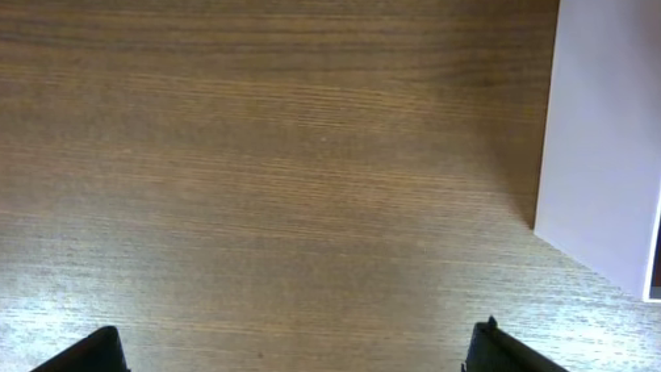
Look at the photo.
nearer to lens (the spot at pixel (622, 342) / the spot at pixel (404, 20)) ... the spot at pixel (404, 20)
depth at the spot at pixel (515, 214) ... 270 mm
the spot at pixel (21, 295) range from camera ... 275 mm
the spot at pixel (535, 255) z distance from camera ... 276 mm
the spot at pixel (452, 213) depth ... 270 mm
